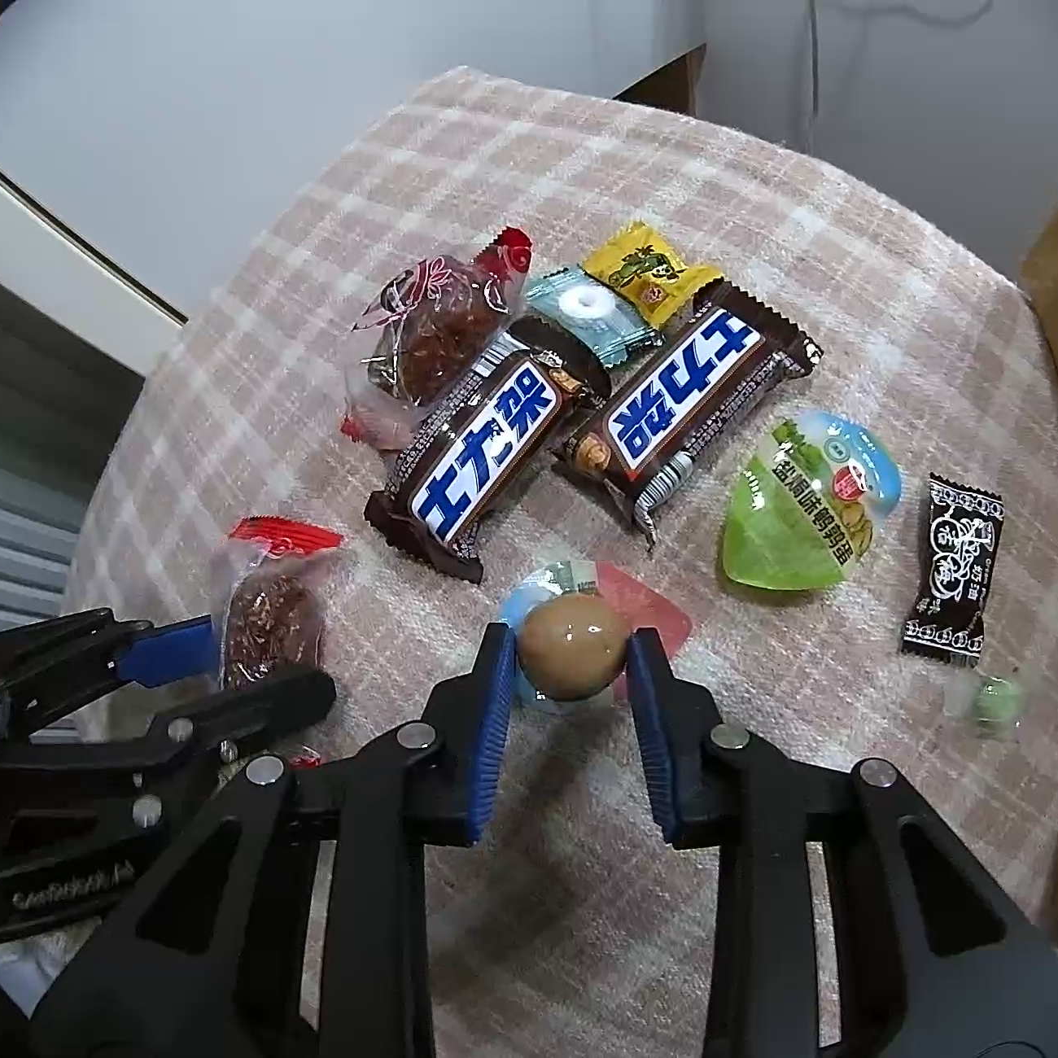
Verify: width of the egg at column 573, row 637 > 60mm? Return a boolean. false
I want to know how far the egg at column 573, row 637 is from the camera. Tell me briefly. The egg at column 573, row 637 lies at roughly 0.116m from the camera.
